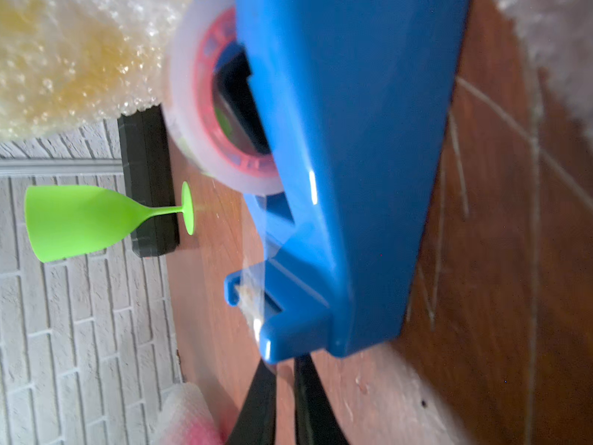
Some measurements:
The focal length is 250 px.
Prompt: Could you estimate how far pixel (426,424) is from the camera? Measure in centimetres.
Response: 7.6 cm

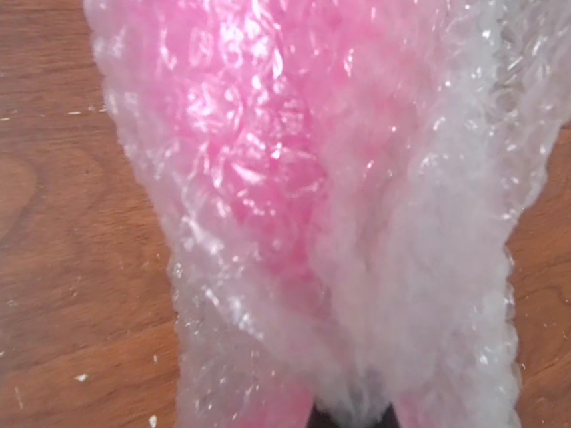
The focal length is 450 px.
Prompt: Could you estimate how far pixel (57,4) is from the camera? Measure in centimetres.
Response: 13.4 cm

